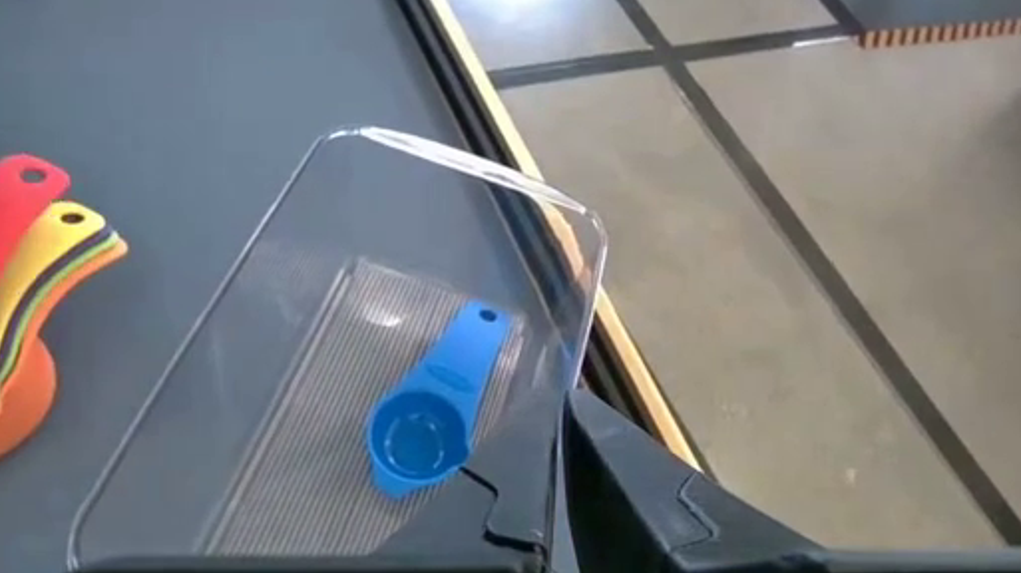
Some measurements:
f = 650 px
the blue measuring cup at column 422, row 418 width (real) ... 43 millimeters
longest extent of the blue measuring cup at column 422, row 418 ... 108 millimeters
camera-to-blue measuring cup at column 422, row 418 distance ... 326 millimeters
